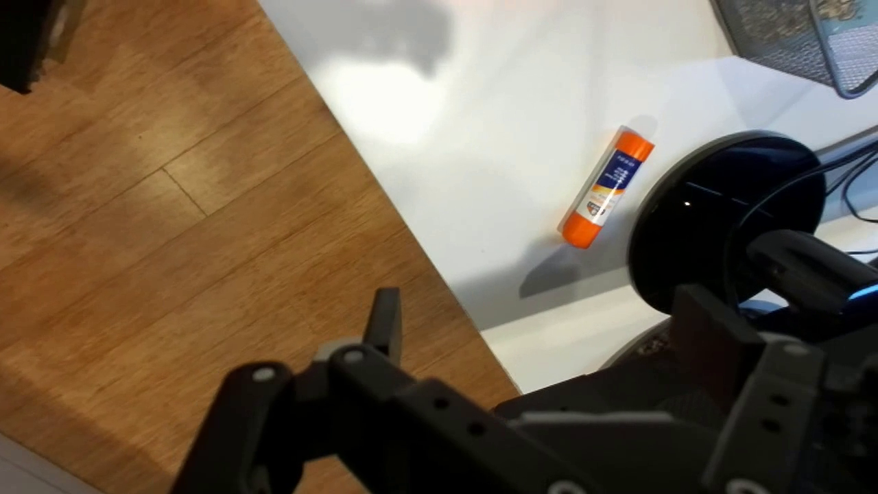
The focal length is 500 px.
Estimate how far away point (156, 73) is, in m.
1.00
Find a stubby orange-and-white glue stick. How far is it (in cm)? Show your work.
Pixel: (608, 189)
Endpoints: (570, 243), (639, 136)
Size in the image = √((639 - 570)² + (243 - 136)²) = 127 px
Actual size ≈ 10.4 cm
Distance = focal length × actual size / size in the image = 500 × 10.4 / 127 = 40.9 cm
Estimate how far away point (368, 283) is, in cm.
132.9
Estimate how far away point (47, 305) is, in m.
1.17
